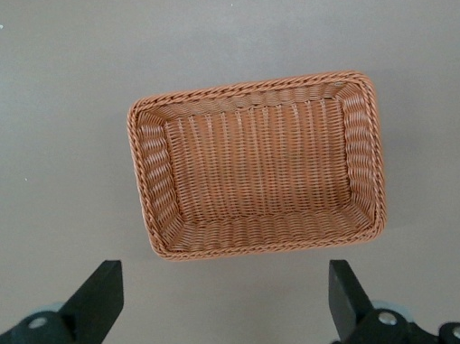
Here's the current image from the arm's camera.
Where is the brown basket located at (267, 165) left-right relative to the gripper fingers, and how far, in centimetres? Should be 3.8 cm to the right.
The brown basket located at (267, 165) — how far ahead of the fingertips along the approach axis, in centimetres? 37.9 cm or so.
